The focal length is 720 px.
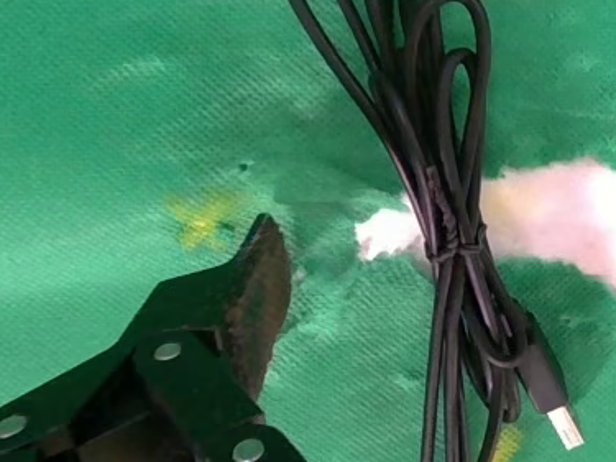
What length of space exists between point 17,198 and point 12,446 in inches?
3.13

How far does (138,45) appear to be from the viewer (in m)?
0.155

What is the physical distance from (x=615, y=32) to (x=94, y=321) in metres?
0.131

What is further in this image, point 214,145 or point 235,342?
point 214,145

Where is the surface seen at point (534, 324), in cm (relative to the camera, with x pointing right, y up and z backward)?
(5.1, -2.1, -15.7)

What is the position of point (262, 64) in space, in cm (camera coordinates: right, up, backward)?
(-0.9, 3.5, -15.4)

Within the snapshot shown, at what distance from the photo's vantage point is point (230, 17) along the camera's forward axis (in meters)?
0.152

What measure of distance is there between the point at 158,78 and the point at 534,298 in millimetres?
95

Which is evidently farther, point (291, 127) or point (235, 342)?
point (291, 127)

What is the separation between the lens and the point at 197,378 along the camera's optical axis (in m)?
0.103

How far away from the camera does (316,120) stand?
0.510 ft

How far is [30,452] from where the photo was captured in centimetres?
9.5

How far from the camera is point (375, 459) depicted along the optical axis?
17.3cm

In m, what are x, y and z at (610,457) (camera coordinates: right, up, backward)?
(0.074, -0.057, -0.169)

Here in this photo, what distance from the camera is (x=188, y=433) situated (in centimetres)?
9.3

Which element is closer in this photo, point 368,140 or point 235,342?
point 235,342

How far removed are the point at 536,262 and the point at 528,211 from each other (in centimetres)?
1.2

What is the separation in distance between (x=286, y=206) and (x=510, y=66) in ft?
0.188

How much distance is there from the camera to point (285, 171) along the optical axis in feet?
0.521

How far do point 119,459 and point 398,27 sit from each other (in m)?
0.094

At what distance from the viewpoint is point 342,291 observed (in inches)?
6.46
